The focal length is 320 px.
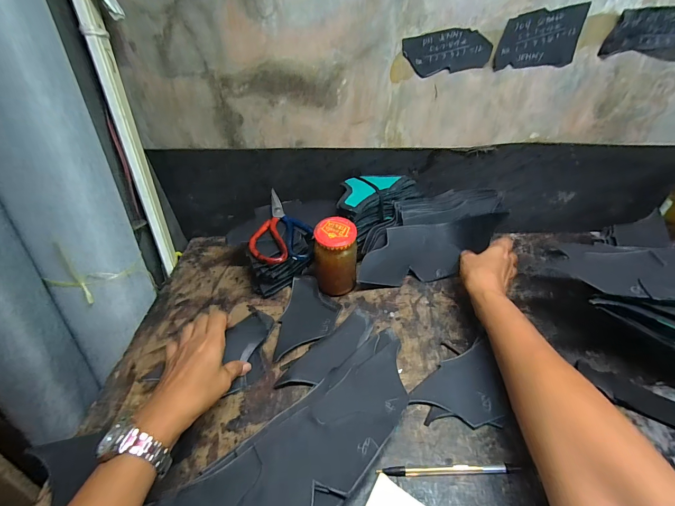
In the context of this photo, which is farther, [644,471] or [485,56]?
[485,56]

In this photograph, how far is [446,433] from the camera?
354 millimetres

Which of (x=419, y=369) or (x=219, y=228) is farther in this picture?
(x=219, y=228)

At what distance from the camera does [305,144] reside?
0.56 m

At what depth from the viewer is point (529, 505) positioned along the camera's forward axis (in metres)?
0.30

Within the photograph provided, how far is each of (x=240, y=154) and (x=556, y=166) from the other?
0.55 metres

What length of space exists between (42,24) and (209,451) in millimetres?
474

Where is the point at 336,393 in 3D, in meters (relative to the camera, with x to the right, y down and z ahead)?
(-0.001, 0.164, 0.373)

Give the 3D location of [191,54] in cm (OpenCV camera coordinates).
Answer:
(-21.9, -29.8, 48.2)

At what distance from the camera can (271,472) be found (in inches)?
12.30

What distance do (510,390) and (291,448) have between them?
22.8cm

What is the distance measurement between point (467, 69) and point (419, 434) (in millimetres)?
493

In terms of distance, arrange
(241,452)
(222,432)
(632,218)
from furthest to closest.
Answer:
1. (632,218)
2. (222,432)
3. (241,452)

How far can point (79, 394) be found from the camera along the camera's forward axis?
1.554 feet

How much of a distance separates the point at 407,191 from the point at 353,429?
0.37m

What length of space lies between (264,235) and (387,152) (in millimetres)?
252

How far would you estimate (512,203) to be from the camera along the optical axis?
59.7cm

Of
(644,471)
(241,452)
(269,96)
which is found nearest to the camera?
(644,471)

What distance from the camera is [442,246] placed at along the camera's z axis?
0.52m

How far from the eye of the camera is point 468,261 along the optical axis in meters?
0.43

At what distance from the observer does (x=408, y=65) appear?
0.47m

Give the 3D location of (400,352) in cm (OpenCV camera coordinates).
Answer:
(8.5, 13.3, 42.9)
